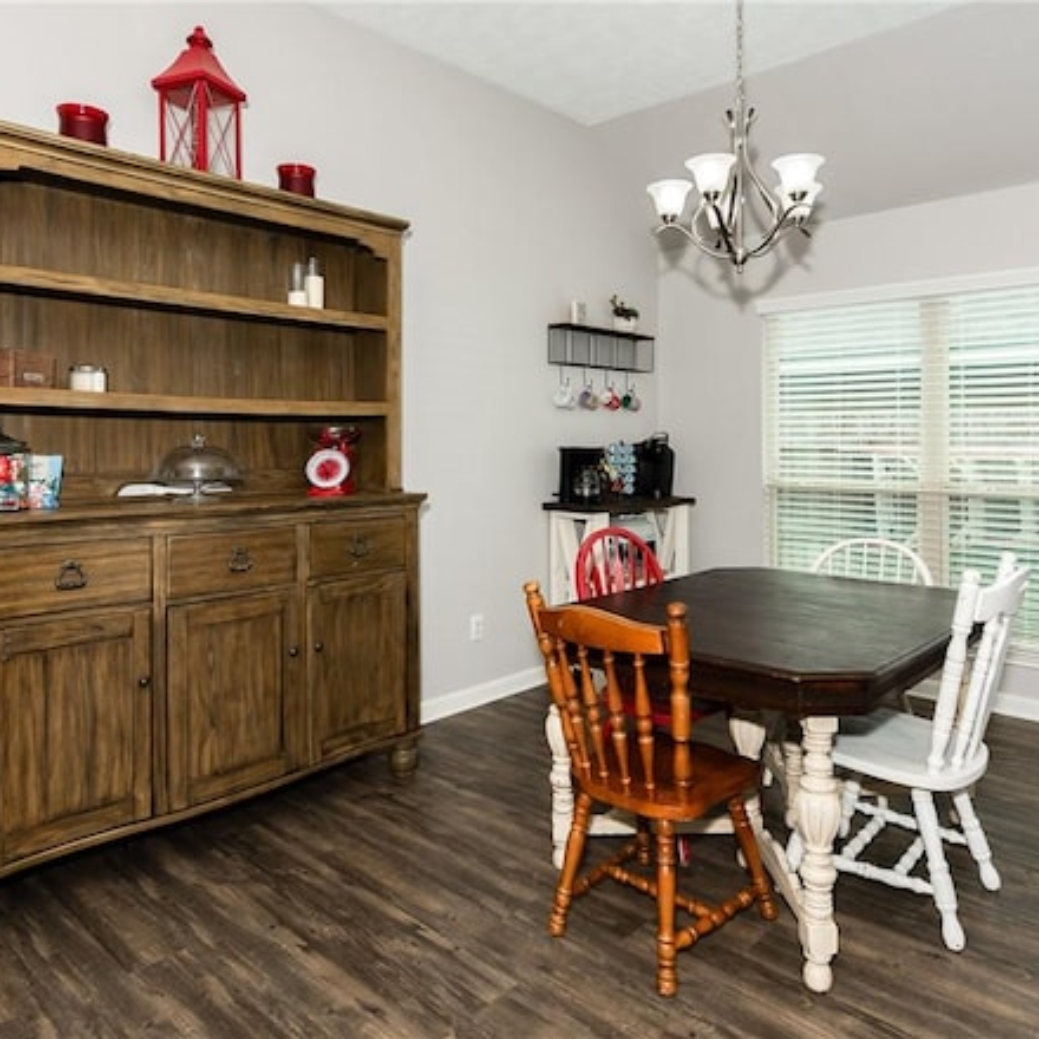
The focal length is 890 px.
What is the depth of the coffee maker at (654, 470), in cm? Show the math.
Edge pixels: (658, 433), (658, 499)
Physical size ≈ 35.3 cm
Size in pixels = 499 - 433 = 66 px
Depth = focal length · physical size / size in pixels = 890 · 35.3 / 66 = 476.0 cm
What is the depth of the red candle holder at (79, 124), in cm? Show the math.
Edge pixels: (56, 114), (108, 125)
Physical size ≈ 14.6 cm
Size in pixels = √((108 - 56)² + (125 - 114)²) = 53 px
Depth = focal length · physical size / size in pixels = 890 · 14.6 / 53 = 245.2 cm
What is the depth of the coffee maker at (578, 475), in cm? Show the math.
Edge pixels: (580, 446), (580, 503)
Physical size ≈ 27.9 cm
Size in pixels = 503 - 446 = 57 px
Depth = focal length · physical size / size in pixels = 890 · 27.9 / 57 = 435.6 cm
